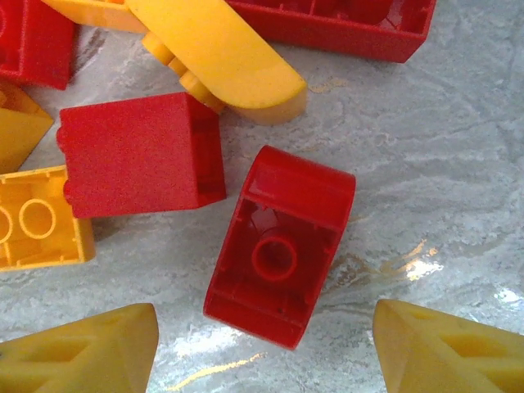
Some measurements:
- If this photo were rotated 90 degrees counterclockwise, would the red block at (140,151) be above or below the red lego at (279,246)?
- Below
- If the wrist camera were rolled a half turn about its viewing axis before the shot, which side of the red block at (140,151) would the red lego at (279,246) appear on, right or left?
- Left
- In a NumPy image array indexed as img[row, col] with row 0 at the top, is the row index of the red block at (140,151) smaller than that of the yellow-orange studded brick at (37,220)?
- Yes
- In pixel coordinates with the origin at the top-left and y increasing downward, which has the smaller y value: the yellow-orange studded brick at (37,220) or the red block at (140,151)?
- The red block
